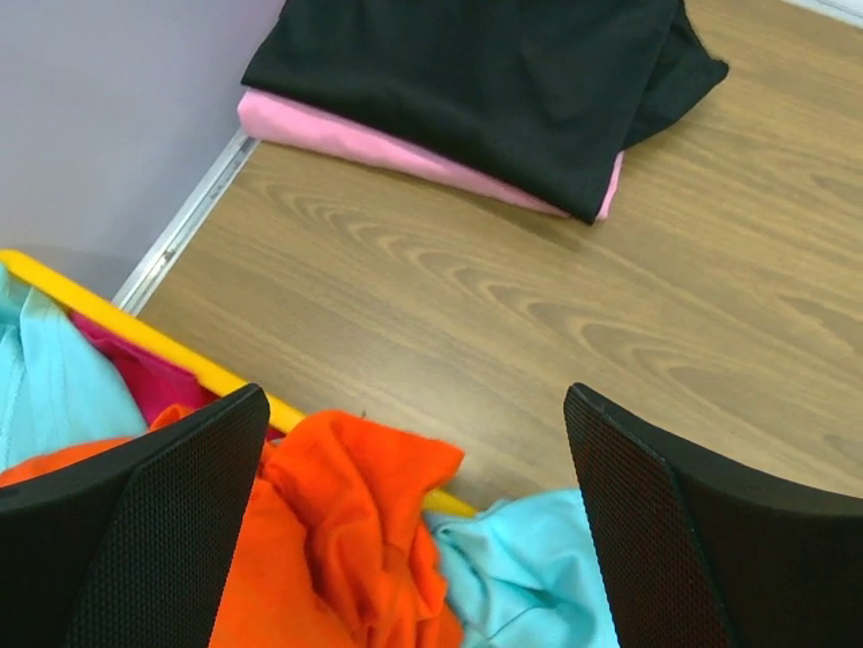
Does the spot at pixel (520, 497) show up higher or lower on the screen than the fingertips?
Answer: Lower.
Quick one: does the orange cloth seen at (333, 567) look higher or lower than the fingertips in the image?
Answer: Lower.
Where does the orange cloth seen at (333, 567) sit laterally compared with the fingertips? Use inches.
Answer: 1.3 inches left.
